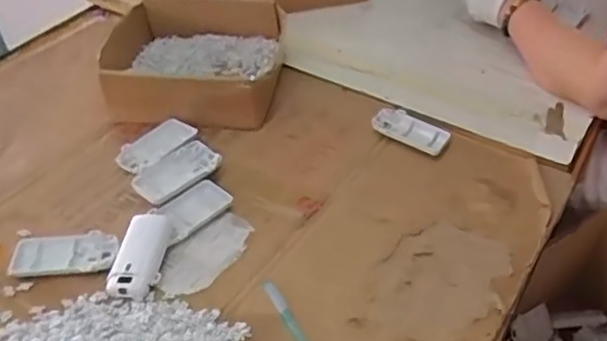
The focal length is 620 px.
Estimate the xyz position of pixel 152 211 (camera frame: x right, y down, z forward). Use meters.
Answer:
(-0.150, 0.044, 0.656)

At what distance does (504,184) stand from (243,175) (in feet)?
0.98

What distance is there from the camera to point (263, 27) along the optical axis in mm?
884

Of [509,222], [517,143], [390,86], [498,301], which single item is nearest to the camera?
[498,301]

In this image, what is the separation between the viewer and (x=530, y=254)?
0.62 m

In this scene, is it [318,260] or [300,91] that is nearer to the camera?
[318,260]

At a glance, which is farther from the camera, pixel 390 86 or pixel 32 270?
pixel 390 86

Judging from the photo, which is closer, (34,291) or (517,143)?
(34,291)

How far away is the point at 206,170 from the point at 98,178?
0.13 m

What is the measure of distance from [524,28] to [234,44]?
0.39m

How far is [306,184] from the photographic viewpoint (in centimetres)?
70.5

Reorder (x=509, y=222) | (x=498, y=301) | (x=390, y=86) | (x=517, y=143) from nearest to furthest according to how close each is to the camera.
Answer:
(x=498, y=301), (x=509, y=222), (x=517, y=143), (x=390, y=86)

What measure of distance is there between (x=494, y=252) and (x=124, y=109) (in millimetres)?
460

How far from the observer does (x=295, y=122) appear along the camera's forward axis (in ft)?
2.56

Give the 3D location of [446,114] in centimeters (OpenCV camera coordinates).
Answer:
(18.3, -6.9, 78.4)

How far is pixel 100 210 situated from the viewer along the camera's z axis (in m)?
0.69

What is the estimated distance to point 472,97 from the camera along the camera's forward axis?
0.80m

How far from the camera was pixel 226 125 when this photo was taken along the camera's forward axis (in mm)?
767

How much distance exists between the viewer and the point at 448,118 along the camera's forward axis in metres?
0.78

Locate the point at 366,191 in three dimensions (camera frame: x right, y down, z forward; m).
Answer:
(0.072, 0.025, 0.695)

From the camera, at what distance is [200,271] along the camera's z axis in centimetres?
61.7

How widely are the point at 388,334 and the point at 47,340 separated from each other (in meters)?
0.30

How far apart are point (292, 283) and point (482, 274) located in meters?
0.19
